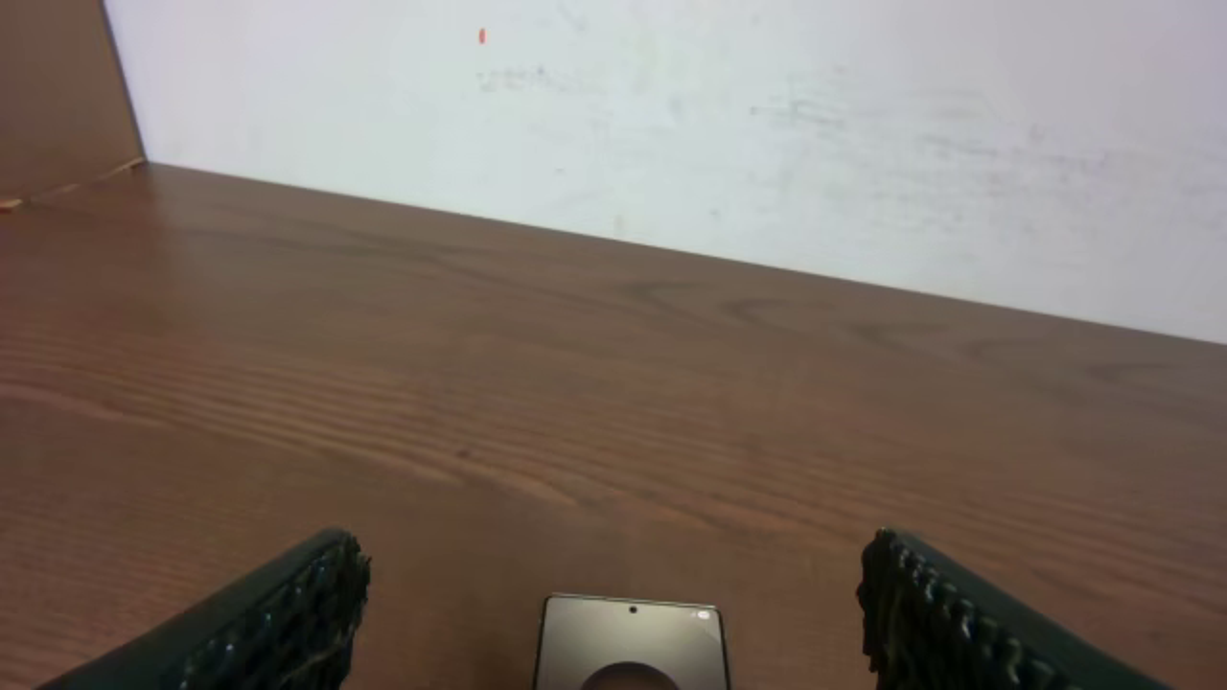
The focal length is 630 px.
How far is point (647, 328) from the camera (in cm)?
47.8
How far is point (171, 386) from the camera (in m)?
0.353
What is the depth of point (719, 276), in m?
0.572
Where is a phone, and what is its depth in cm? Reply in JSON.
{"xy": [616, 643], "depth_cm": 24.7}
